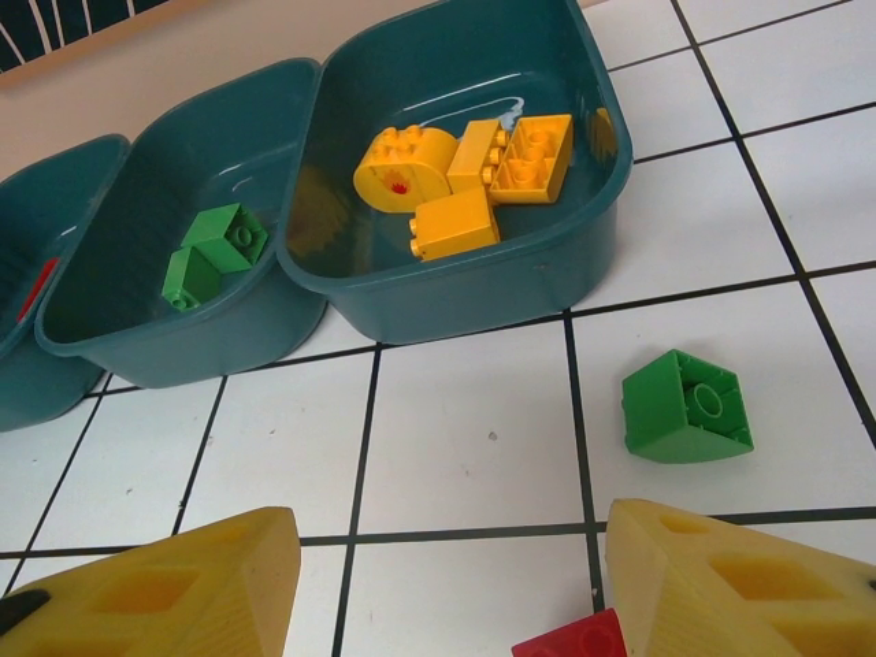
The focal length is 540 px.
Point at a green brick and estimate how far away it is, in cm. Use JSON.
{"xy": [685, 407], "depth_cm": 18.3}
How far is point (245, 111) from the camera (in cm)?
41.6
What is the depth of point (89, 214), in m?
0.355
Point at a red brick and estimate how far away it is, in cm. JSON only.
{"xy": [568, 638], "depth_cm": 14.8}
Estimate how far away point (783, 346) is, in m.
0.214
